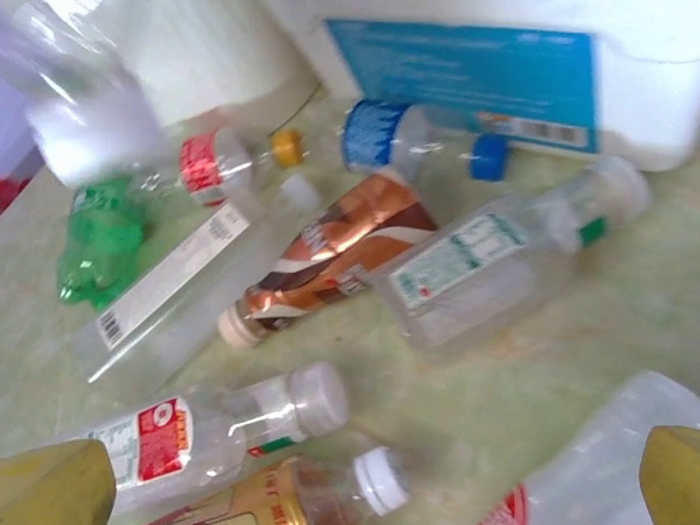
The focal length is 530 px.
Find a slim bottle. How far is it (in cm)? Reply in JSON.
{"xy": [493, 265], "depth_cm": 28.3}
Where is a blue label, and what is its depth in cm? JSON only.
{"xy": [520, 83], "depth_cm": 32.0}
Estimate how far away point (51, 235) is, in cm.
54.9
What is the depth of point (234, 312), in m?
0.364
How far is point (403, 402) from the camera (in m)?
0.323
